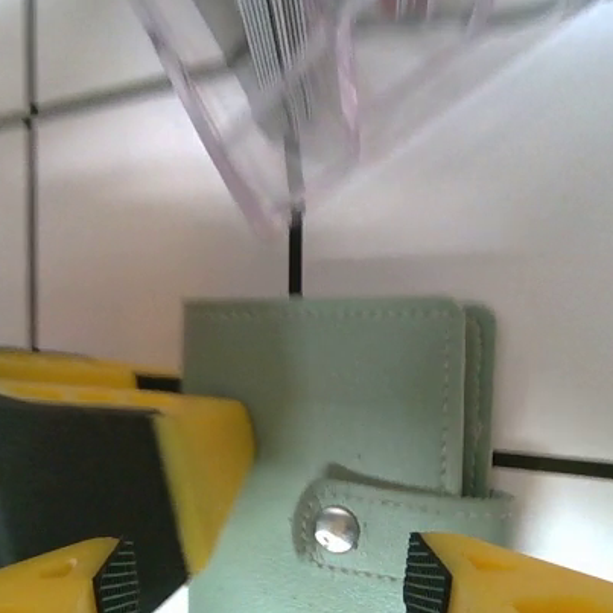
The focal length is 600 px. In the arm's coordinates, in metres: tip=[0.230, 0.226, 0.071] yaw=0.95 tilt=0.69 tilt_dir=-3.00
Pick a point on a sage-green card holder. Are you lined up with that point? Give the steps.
Sage-green card holder: at (367, 393)
Going straight down, the gripper lands at: (370, 501)
Error right in the picture ≈ 0.000 m
Error up in the picture ≈ 0.024 m
Picture right, in the arm's axes = (cos(yaw), sin(yaw)) = (cos(0.95), sin(0.95)) = (0.582, 0.813)
Picture up, in the arm's axes = (-sin(yaw), cos(yaw)) = (-0.813, 0.582)
Move = error right × picture right + error up × picture up = 0.000 × (0.582, 0.813) + 0.024 × (-0.813, 0.582) = (-0.020, 0.014) m
New position = tip + move = (0.230, 0.226) + (-0.020, 0.014) = (0.210, 0.240) m
Length of the move = √((-0.020)² + 0.014²) = 0.024 m
Lined up (within 0.02 m)? 0.024 ≥ 0.02, so no
